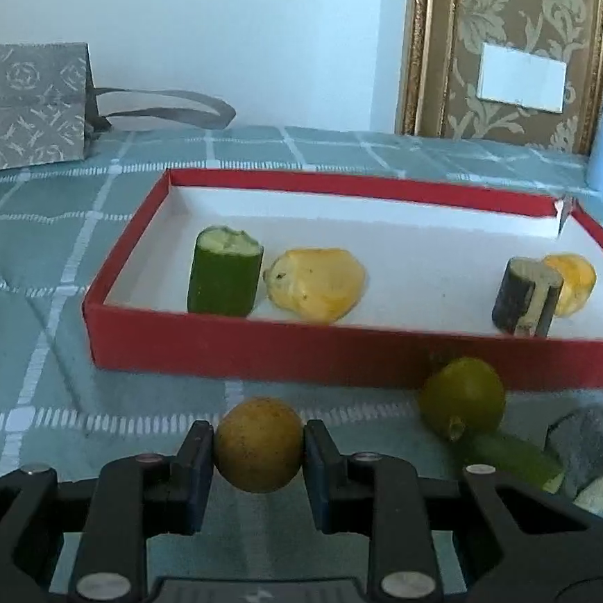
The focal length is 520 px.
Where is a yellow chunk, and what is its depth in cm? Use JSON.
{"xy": [318, 284], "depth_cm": 25.0}
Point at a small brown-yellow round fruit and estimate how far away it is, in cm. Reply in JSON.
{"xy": [258, 442], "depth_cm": 13.3}
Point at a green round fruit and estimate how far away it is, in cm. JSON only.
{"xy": [463, 406], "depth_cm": 18.1}
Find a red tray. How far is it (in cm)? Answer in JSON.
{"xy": [372, 357], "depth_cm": 21.3}
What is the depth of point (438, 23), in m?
0.633
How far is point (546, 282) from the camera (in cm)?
24.3
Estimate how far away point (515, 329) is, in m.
0.256
